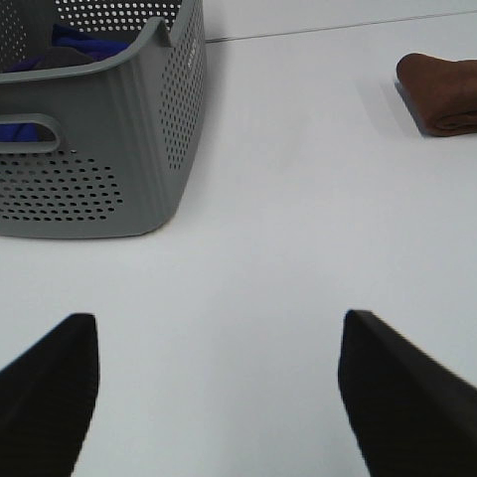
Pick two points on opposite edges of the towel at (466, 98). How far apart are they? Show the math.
Physical span ≈ 8.1 cm
Endpoints: (466, 61), (466, 134)
Span in pixels = 134 - 61 = 73 px
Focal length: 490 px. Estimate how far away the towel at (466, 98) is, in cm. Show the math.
Distance = focal length × physical span / span in pixels = 490 × 8.1 / 73 = 54.4 cm
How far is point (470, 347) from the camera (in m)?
0.371
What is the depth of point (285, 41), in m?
0.671
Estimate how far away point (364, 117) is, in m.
0.555
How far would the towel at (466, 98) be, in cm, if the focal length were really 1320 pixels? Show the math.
Distance = focal length × physical span / span in pixels = 1320 × 8.1 / 73 = 146.5 cm
